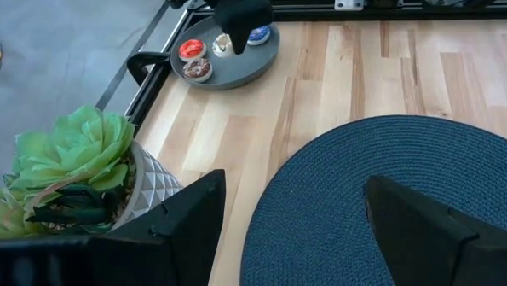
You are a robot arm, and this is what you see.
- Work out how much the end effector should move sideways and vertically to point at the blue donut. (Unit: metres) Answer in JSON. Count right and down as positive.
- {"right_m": -0.037, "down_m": -0.050}
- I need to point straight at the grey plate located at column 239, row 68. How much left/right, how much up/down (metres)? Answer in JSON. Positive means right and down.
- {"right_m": -0.067, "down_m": -0.002}
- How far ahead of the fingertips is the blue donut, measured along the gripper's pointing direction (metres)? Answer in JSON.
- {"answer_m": 0.416}
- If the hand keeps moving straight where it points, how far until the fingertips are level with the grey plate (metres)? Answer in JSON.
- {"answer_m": 0.376}
